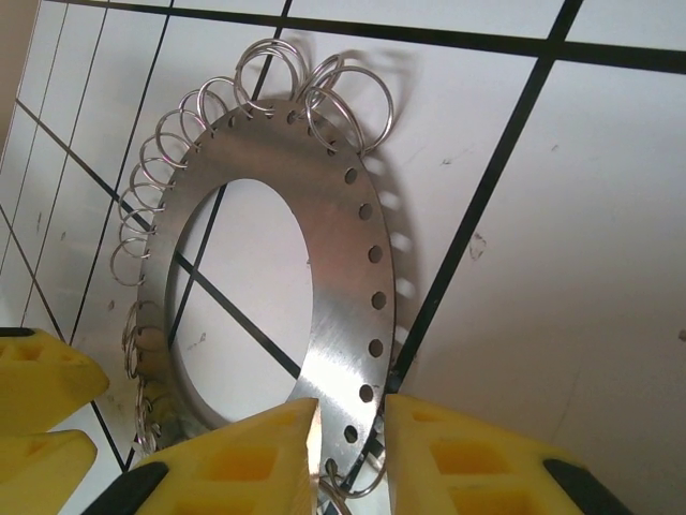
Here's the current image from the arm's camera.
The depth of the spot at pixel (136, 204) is 213 mm.
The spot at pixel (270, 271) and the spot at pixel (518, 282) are 79 mm apart.
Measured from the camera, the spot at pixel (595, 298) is 79 mm away.
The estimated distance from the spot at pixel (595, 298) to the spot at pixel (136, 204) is 206 mm.
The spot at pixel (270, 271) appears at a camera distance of 140 mm.
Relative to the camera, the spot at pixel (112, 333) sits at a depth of 215 mm.
